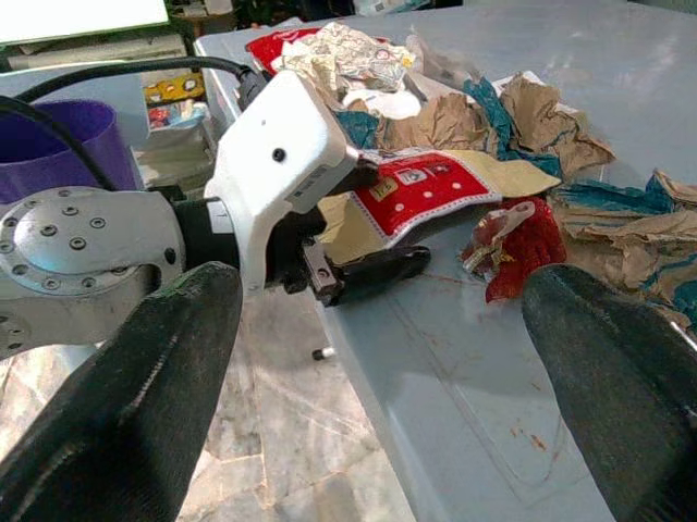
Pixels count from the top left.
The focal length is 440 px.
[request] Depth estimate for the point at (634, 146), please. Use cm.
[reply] Around 38.4 centimetres.
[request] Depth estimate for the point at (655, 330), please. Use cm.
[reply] Around 6.6 centimetres.
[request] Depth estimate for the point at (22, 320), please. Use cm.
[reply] Around 16.6 centimetres.
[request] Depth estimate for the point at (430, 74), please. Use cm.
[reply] Around 49.3 centimetres.
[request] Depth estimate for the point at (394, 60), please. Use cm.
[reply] Around 49.2 centimetres.
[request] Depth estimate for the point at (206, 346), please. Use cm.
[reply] Around 7.8 centimetres.
